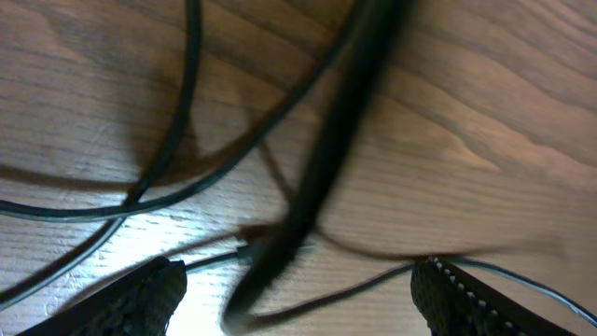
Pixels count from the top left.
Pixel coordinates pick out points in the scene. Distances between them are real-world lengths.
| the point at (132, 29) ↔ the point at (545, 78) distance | 0.199 meters |
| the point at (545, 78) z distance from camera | 0.162 meters |
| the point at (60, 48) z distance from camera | 0.099 meters |
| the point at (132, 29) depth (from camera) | 0.104 meters |
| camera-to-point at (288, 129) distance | 0.129 meters |
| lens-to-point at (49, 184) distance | 0.109 meters |
